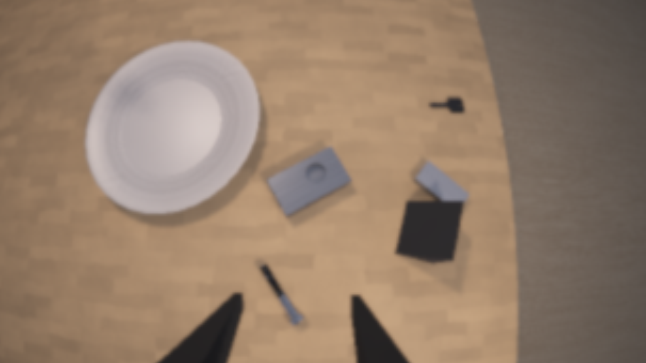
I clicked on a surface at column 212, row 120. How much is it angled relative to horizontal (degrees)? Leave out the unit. 2
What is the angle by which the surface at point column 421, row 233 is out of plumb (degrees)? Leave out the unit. 37
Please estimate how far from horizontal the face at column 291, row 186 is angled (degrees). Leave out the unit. 0
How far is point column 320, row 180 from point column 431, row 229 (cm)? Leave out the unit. 14
